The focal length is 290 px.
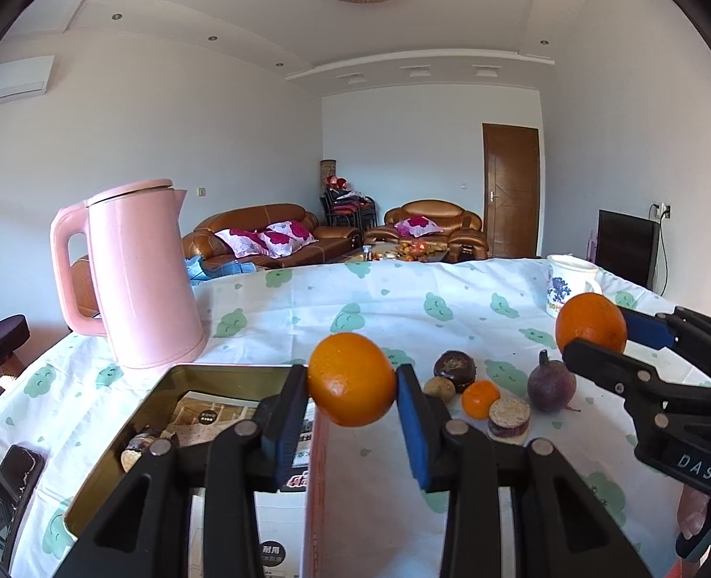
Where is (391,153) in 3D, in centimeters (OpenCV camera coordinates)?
(55.2, -207.9, 409.9)

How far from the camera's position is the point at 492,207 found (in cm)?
384.2

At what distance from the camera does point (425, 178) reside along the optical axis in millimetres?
4041

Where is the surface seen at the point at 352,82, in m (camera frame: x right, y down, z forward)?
(-0.029, -3.164, 3.652)

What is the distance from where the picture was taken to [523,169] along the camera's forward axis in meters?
3.50

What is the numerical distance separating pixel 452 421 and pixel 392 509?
12.3 centimetres

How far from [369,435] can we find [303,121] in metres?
4.62

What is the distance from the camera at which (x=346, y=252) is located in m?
3.30

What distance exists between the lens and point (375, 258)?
209.4cm

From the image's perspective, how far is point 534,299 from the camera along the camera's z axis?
461 millimetres

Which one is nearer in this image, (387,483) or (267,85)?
(387,483)

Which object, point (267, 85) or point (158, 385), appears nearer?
point (158, 385)

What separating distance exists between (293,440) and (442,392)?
0.19 meters

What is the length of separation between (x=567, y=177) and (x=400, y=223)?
228.1 cm

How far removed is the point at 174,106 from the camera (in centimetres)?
197.0

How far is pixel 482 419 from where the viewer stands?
0.21m

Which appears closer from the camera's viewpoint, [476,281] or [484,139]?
[476,281]

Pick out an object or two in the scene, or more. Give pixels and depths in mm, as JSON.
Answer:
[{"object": "open pink tin box", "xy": [227, 371], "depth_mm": 237}, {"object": "purple fruit", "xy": [551, 386], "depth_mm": 202}, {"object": "dark round fruit", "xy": [454, 365], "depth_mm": 265}, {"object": "layered snack cake", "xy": [509, 419], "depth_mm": 178}, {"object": "small brown fruit", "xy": [439, 389], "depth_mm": 240}, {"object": "pink kettle", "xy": [141, 278], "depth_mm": 260}]
